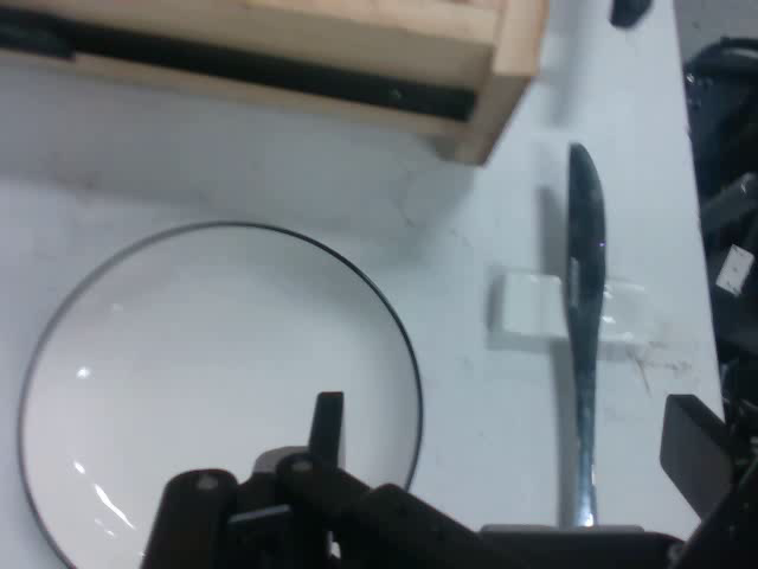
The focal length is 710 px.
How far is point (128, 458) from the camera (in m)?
0.34
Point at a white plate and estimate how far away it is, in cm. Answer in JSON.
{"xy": [187, 358], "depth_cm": 34.3}
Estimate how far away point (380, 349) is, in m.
0.34
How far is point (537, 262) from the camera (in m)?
0.36
